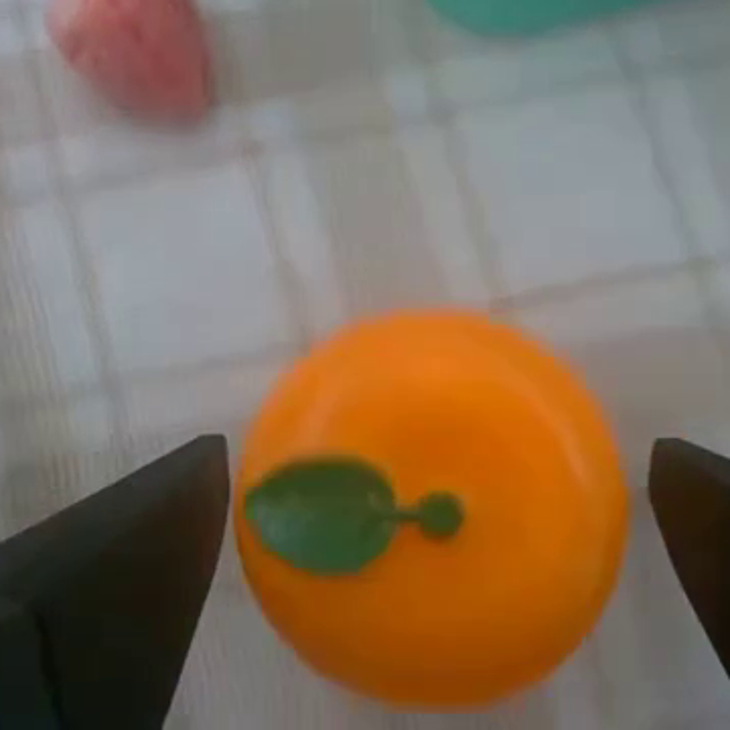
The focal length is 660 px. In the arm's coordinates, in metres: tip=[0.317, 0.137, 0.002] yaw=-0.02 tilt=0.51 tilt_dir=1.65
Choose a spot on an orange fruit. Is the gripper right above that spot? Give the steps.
Orange fruit: pixel (432, 497)
Going straight down, the gripper lands at: (451, 475)
Error right in the image: about -0.003 m
Error up in the image: about -0.002 m
Image right, in the arm's axes = (cos(yaw), sin(yaw)) = (cos(-0.02), sin(-0.02)) = (1.000, -0.020)
Image up, in the arm's axes = (-sin(yaw), cos(yaw)) = (0.020, 1.000)
Move = error right * image right + error up * image up = -0.003 * (1.000, -0.020) + (-0.002) * (0.020, 1.000) = (-0.003, -0.002) m
Goal = tip + move = (0.317, 0.137) + (-0.003, -0.002) = (0.314, 0.135) m
Length of the move = sqrt((-0.003)^2 + (-0.002)^2) = 0.004 m
Lined up (within 0.02 m)? 0.004 < 0.02, so yes
